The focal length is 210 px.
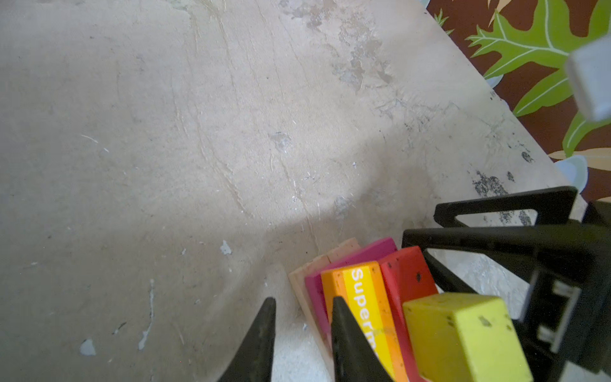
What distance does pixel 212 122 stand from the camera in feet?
0.523

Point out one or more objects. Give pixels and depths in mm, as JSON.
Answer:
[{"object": "magenta block", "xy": [363, 253], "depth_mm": 128}, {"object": "yellow-green block", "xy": [463, 333], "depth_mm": 81}, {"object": "orange block", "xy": [360, 298], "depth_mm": 104}]

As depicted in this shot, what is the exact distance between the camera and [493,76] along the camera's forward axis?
1.223 feet

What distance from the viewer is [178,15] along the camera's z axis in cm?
18.3

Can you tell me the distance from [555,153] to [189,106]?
20.95 inches

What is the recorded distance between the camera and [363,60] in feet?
0.794

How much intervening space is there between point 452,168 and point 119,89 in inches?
11.66

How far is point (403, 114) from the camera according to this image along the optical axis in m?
0.231

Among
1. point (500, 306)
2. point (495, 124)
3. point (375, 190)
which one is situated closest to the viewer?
point (500, 306)

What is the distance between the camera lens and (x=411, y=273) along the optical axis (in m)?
0.116

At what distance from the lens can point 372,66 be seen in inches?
9.58

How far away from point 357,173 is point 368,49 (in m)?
0.159

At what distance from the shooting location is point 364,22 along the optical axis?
0.269 metres

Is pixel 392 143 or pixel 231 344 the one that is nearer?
pixel 231 344

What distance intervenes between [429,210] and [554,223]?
0.074 m

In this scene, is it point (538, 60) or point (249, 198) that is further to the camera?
point (538, 60)

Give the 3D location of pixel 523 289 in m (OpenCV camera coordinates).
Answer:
(0.203, 0.088, 0.199)

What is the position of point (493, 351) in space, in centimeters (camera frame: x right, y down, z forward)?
(7.3, 5.9, 8.2)
